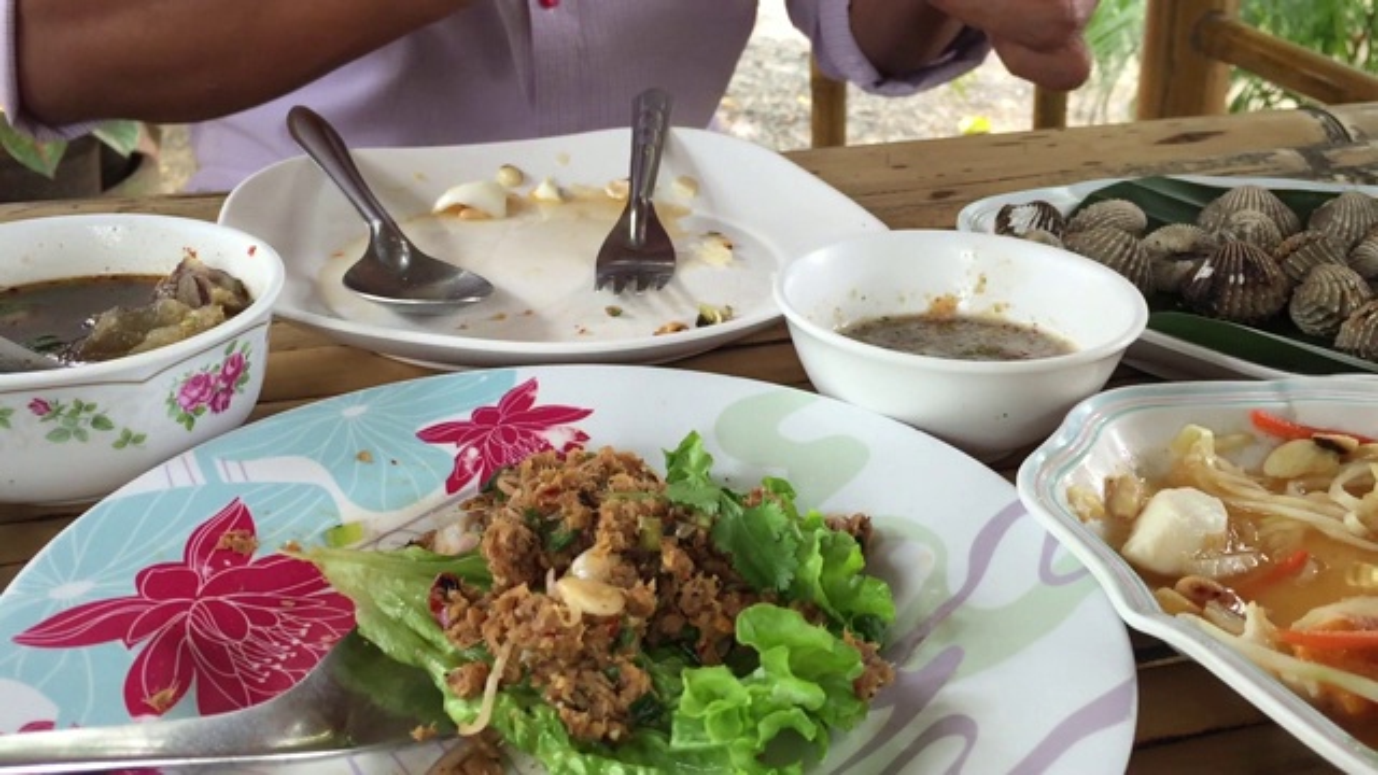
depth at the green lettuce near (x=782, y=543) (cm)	52.9
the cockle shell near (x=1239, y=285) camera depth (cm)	66.2
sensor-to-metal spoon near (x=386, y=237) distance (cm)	71.2
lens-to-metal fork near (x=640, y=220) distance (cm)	73.4
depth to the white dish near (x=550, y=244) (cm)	74.2
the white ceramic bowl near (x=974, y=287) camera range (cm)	65.0
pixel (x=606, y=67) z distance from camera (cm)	91.4
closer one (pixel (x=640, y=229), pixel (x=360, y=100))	pixel (x=640, y=229)
